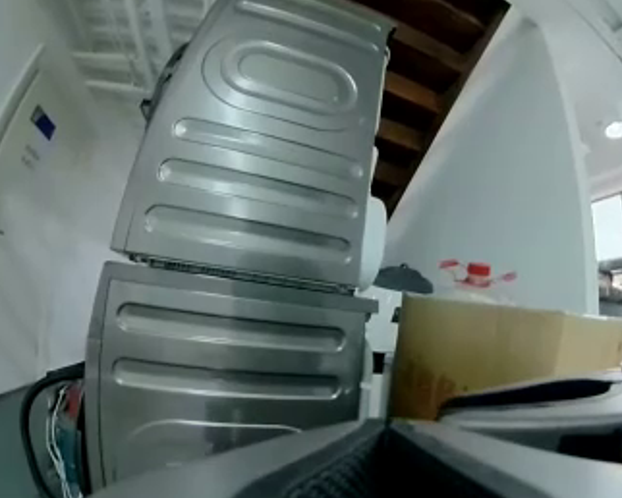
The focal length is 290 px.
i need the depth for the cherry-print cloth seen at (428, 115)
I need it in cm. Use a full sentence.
I'd need a view that shows the cherry-print cloth, and this one doesn't.
The point at (371, 230) — depth? I need it in cm. Use a full sentence.
From where the picture was taken, the point at (371, 230) is about 63.7 centimeters away.
Check whether the distance from the camera to the point at (300, 199) exceeds 100 centimeters. Answer yes or no.
No.
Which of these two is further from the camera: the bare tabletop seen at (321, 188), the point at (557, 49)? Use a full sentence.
I can't spot any bare tabletop.
